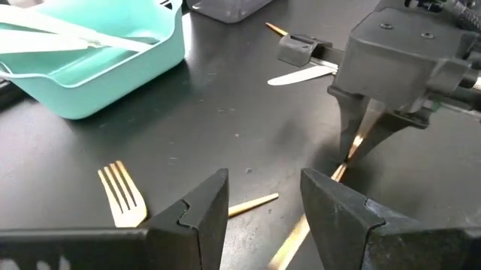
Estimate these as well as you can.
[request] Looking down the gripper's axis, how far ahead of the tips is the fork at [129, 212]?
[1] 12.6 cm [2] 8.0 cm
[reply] 2
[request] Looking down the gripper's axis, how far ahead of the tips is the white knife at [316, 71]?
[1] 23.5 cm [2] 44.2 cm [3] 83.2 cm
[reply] 1
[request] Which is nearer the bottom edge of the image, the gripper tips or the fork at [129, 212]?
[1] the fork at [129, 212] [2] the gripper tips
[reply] 1
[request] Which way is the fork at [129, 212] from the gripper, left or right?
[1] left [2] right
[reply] 1
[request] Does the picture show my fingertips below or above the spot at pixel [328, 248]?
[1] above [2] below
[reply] 1
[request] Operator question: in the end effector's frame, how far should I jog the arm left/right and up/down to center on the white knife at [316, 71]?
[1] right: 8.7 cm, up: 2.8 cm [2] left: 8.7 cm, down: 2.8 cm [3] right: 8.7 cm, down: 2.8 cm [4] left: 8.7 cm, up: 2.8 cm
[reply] 1
